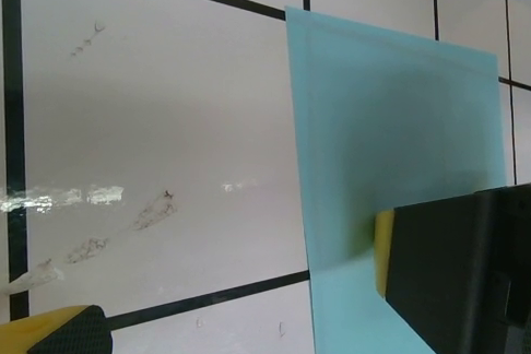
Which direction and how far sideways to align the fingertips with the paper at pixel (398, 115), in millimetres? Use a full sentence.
I need to move sideways to line up with the paper at pixel (398, 115), and the move is 41 mm right.
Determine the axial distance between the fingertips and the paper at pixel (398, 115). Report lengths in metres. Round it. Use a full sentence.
Depth-wise, along the approach, the paper at pixel (398, 115) lies in front of the fingers by 0.13 m.
